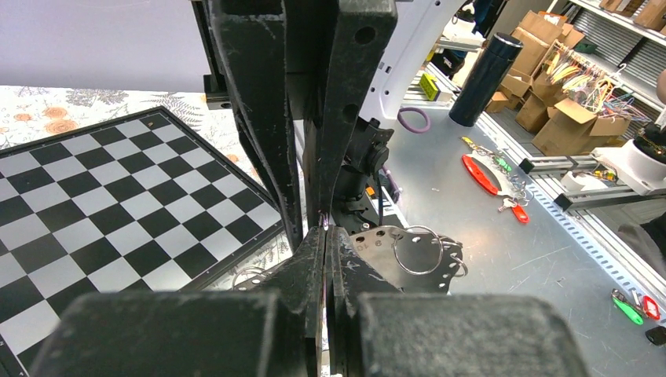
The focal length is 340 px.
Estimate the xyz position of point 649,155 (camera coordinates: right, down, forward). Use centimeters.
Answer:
(74.0, -8.5, 78.6)

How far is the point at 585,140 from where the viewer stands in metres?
2.51

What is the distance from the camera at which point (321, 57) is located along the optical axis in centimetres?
12.4

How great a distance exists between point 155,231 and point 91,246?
0.06 meters

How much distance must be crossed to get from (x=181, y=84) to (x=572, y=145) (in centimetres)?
278.6

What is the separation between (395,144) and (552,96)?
2821mm

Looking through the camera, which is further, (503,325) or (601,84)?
(601,84)

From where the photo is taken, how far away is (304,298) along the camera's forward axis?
7.2 cm

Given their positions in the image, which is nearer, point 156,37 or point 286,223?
point 286,223

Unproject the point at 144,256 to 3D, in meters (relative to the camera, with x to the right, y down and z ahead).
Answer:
(-0.210, 0.071, 0.369)

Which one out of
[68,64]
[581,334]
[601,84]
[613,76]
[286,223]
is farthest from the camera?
[613,76]

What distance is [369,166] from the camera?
1.484ft

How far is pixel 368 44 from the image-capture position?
115 millimetres

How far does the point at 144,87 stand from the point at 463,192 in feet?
2.10

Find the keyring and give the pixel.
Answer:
(418, 273)

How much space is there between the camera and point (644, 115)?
8.838ft

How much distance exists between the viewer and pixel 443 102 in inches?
35.60

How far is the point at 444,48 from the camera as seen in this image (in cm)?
132.7
